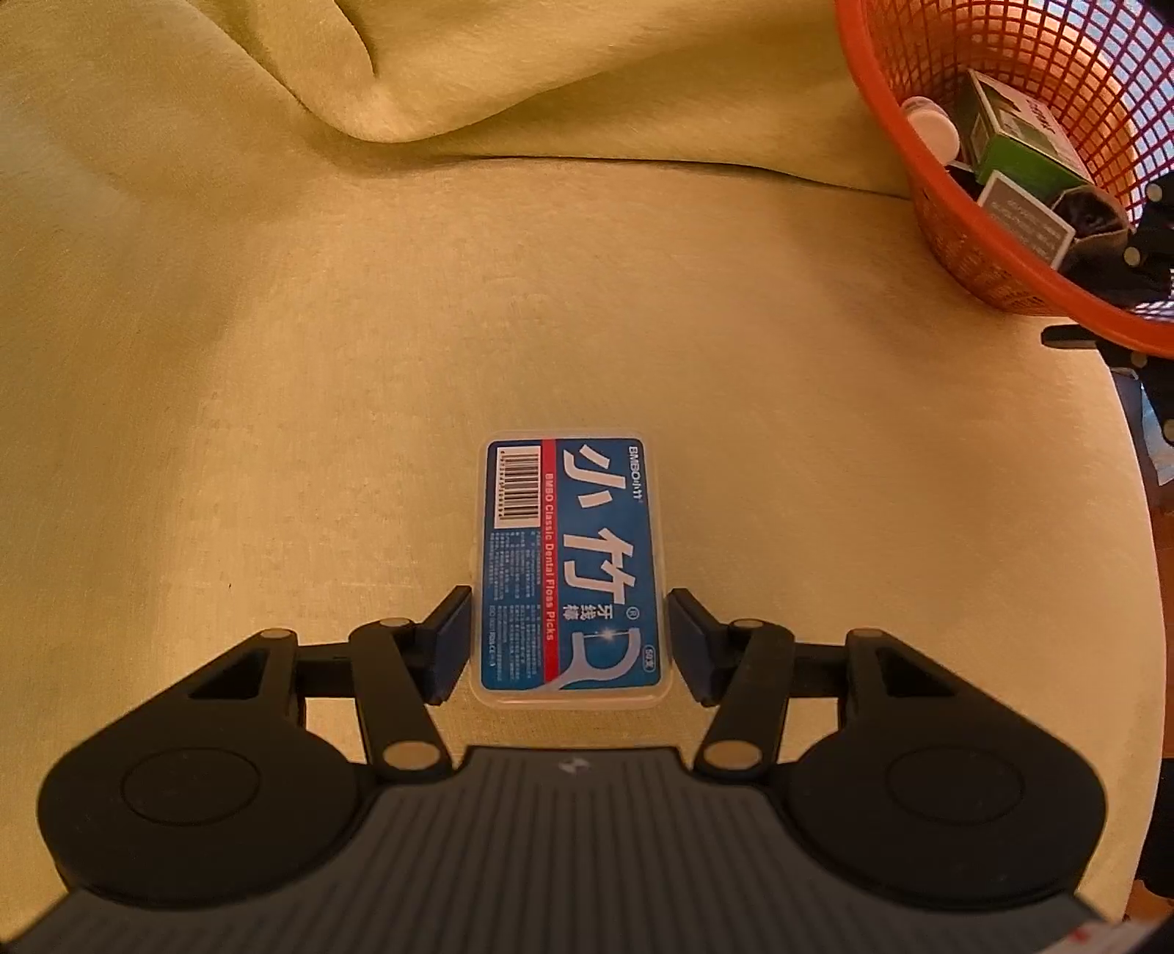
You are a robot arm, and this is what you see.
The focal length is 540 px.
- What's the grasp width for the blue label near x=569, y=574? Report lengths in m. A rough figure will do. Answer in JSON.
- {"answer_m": 0.04}
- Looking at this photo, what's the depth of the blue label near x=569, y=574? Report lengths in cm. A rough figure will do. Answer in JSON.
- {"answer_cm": 13}
